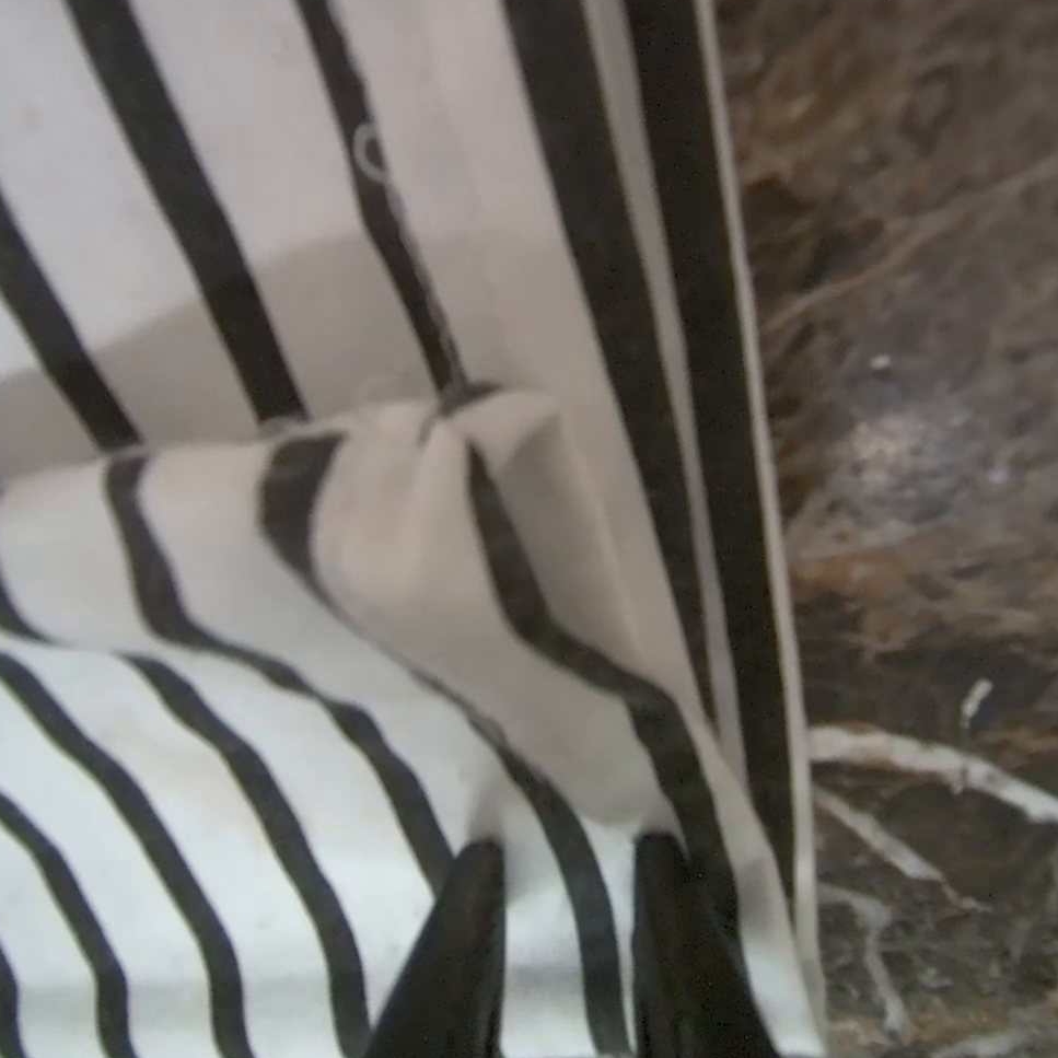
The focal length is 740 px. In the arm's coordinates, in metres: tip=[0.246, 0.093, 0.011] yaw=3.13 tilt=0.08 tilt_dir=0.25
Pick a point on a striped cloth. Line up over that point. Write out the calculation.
Striped cloth: at (61, 149)
Where the gripper would land: (571, 874)
Offset right in the picture ≈ -0.044 m
Offset up in the picture ≈ 0.081 m
Picture right, in the arm's axes = (cos(yaw), sin(yaw)) = (cos(3.13), sin(3.13)) = (-1.000, 0.012)
Picture up, in the arm's axes = (-sin(yaw), cos(yaw)) = (-0.012, -1.000)
Move = offset right × picture right + offset up × picture up = -0.044 × (-1.000, 0.012) + 0.081 × (-0.012, -1.000) = (0.043, -0.082) m
Goal = tip + move = (0.246, 0.093) + (0.043, -0.082) = (0.289, 0.011) m
Distance to move = √(0.043² + (-0.082)²) = 0.093 m
Lined up to begin with (within 0.02 m)? 0.093 ≥ 0.02, so no
